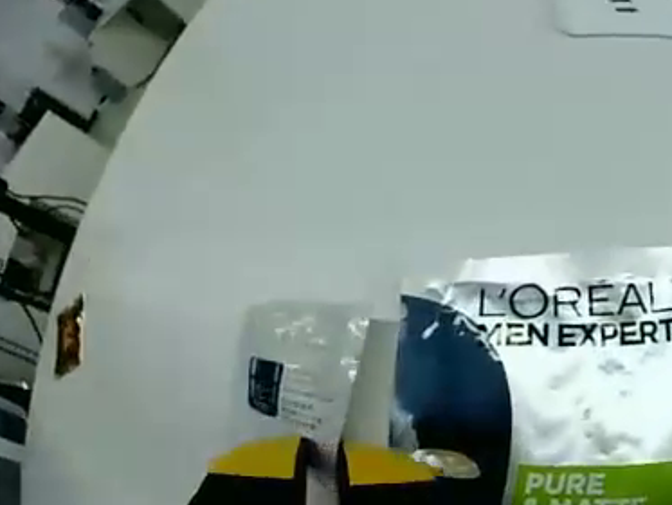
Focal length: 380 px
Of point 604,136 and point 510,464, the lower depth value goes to point 510,464.
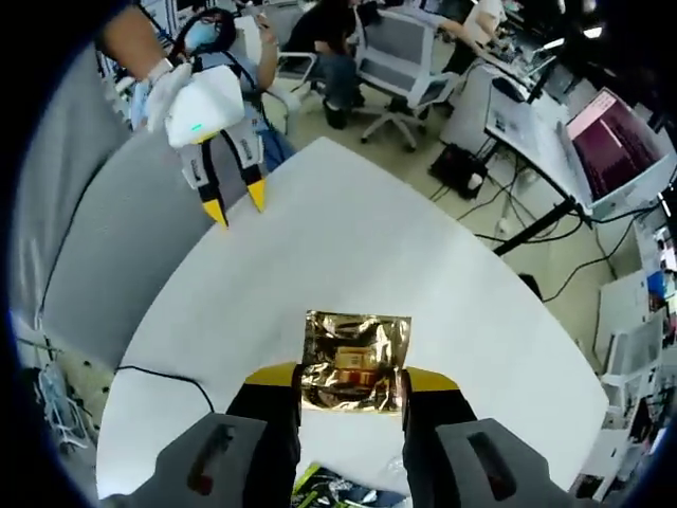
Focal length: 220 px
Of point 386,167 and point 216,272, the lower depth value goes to point 216,272.
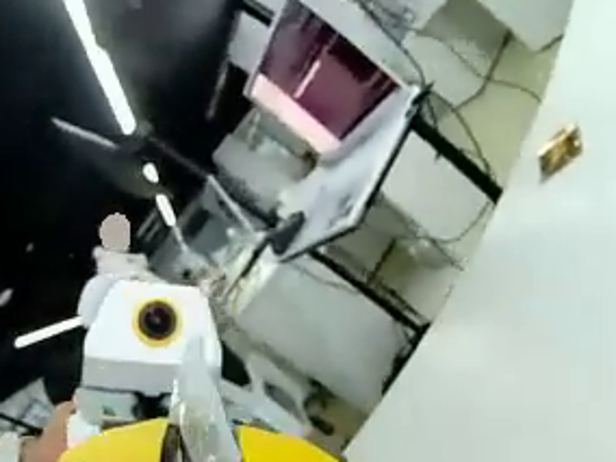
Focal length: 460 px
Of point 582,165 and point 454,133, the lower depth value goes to point 582,165.
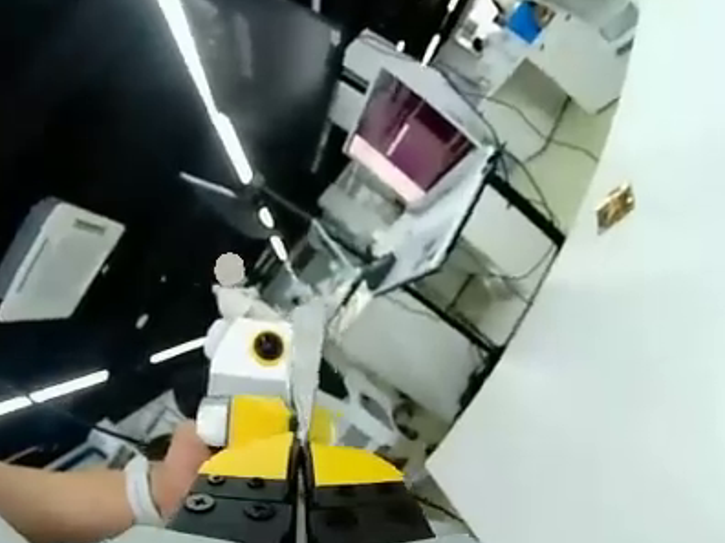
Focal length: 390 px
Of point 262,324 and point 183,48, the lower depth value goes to point 262,324.
